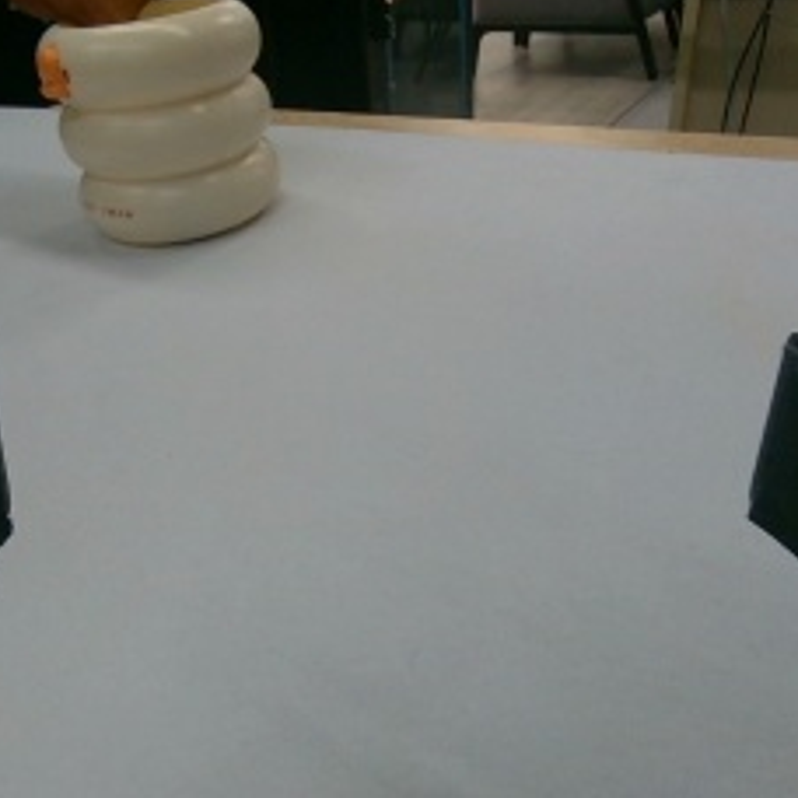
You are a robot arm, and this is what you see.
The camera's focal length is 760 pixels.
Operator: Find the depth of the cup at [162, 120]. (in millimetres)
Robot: 335 mm.
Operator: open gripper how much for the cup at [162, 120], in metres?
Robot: 0.098 m.
